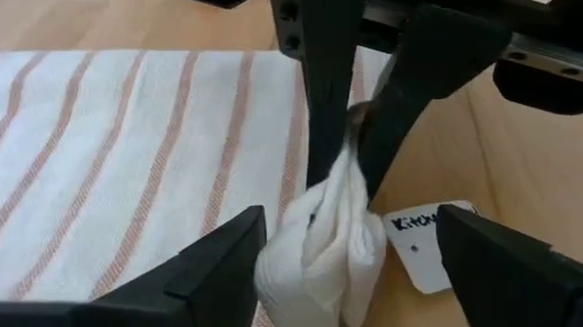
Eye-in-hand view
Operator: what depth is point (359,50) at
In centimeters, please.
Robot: 24.0 cm, roughly.
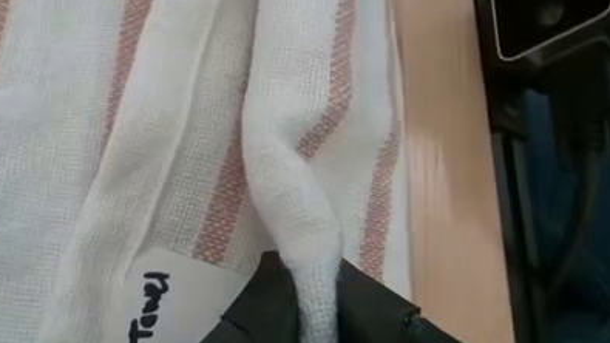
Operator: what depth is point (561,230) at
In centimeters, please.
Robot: 21.6 cm, roughly.
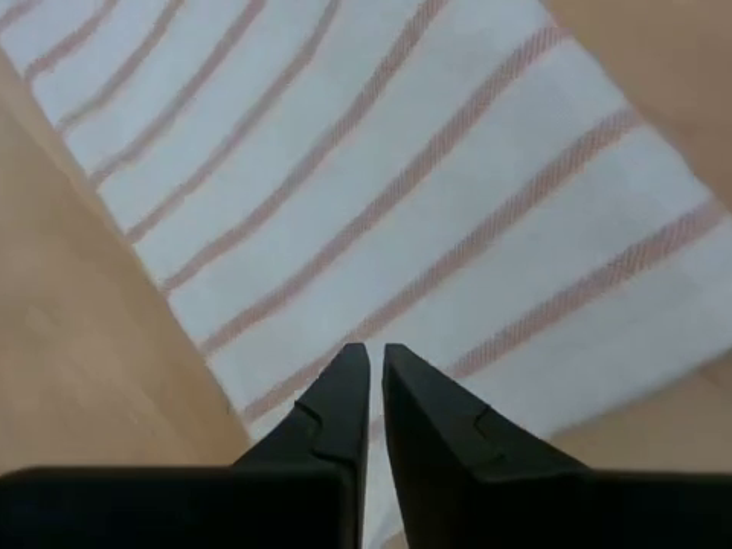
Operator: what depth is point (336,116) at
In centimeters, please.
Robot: 19.1 cm, roughly.
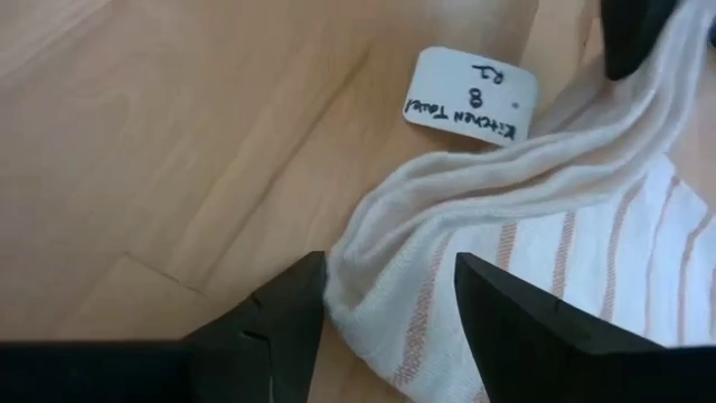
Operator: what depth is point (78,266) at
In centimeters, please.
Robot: 8.7 cm, roughly.
